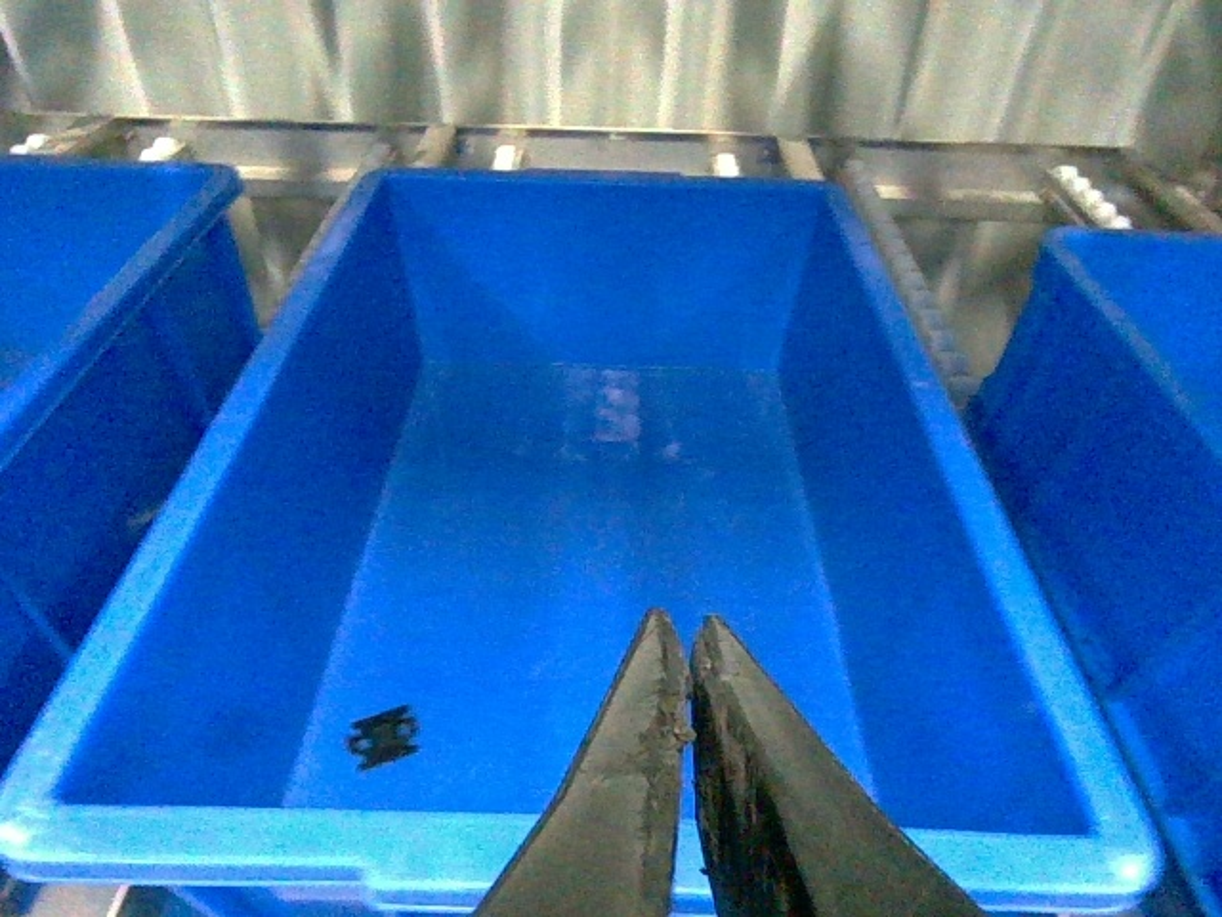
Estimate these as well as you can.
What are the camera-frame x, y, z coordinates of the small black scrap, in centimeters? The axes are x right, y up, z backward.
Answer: (-12.1, -14.2, -40.7)
